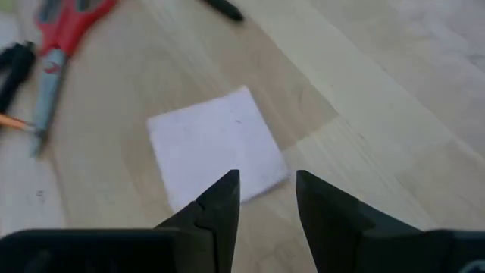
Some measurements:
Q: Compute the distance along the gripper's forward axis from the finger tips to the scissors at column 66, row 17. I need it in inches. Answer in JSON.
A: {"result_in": 6.0}
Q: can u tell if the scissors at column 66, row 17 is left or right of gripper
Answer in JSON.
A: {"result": "left"}
